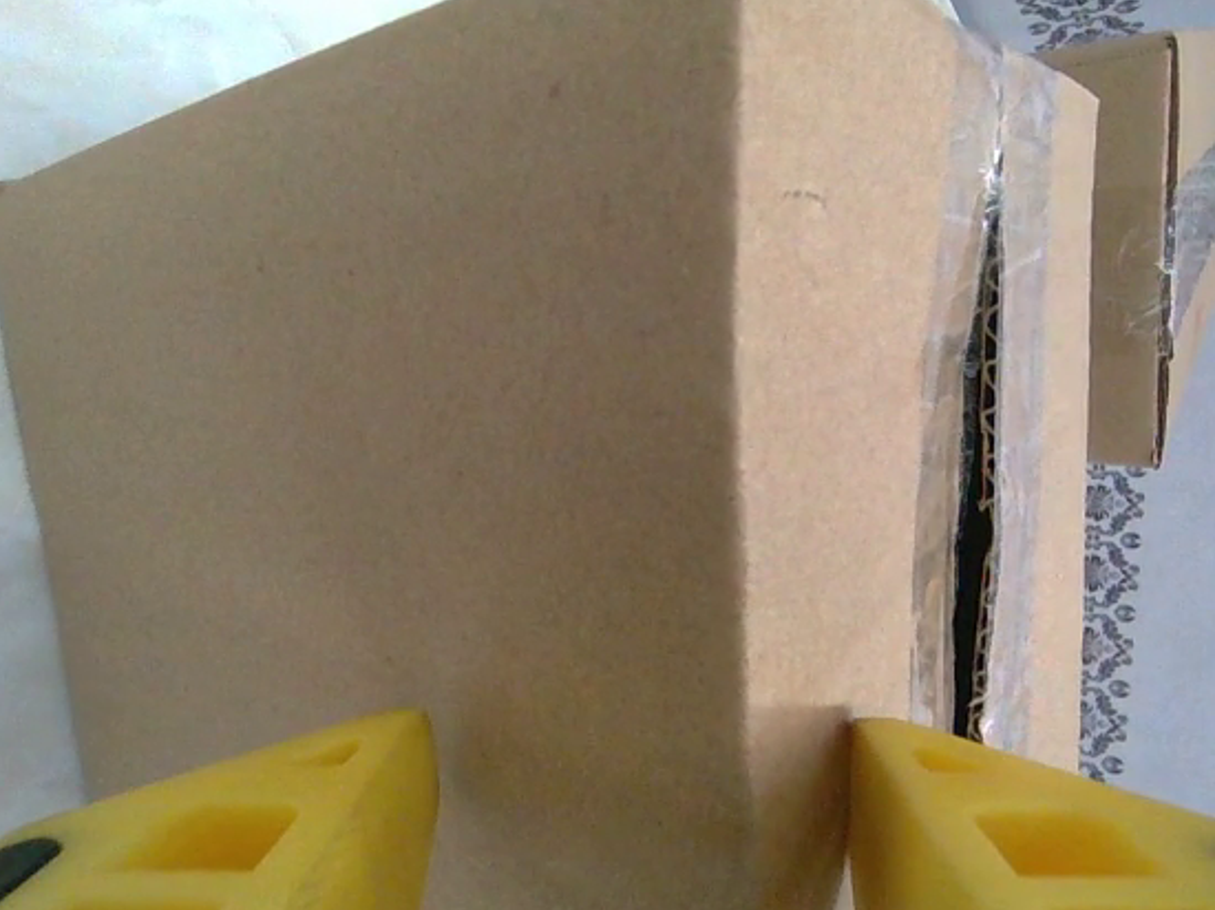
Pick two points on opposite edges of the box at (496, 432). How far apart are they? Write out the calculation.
Actual span ≈ 19.5 cm
Opposite edges: (23, 432), (1087, 432)
Apparent span = 1087 − 23 = 1064 px
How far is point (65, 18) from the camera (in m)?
0.17
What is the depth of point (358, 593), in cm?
10.4
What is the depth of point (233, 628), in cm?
12.5
